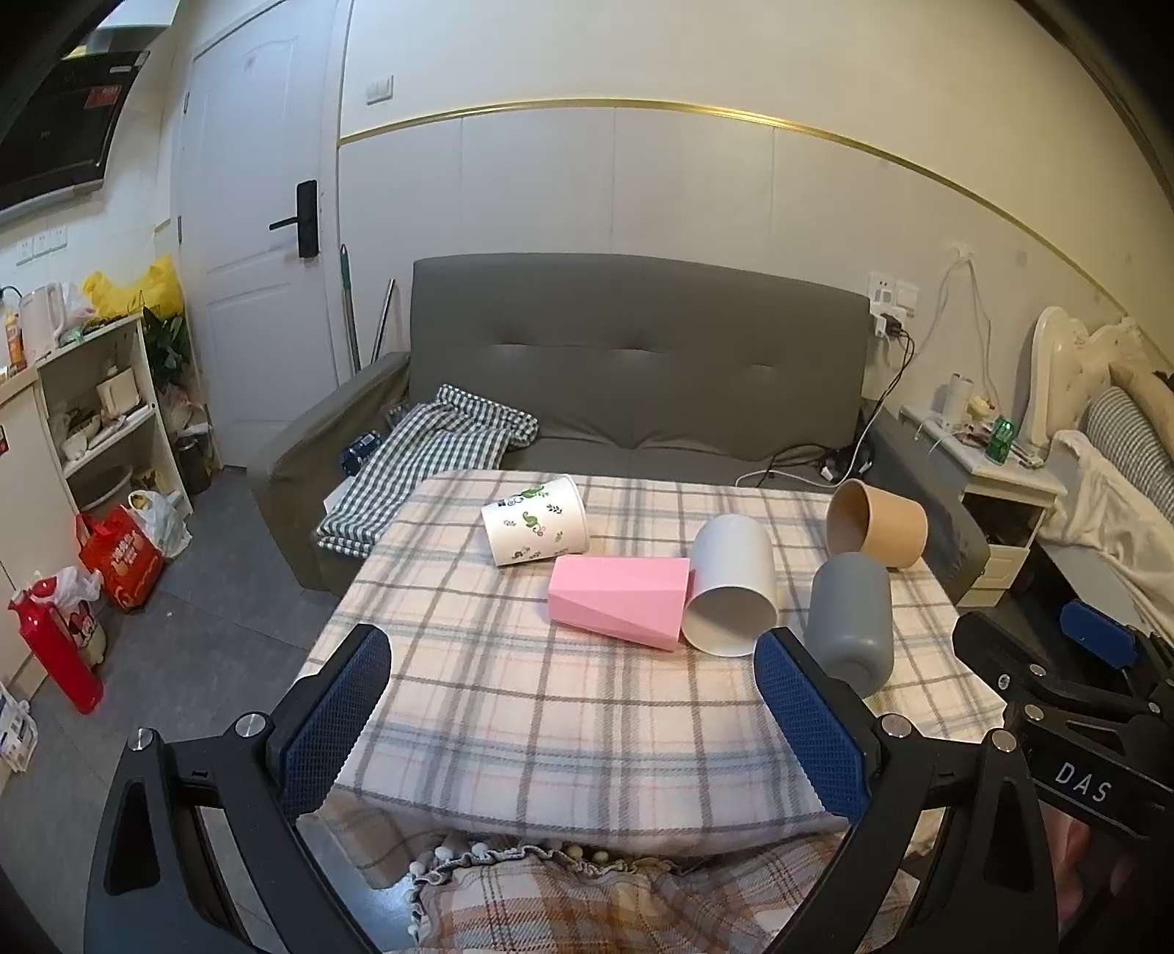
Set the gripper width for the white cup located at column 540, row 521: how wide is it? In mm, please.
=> 81
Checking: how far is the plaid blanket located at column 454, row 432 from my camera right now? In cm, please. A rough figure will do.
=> 96
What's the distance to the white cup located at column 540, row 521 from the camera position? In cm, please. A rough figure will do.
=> 37
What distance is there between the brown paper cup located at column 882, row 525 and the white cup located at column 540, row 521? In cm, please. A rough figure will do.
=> 32
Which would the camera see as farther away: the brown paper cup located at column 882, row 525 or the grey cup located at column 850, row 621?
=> brown paper cup
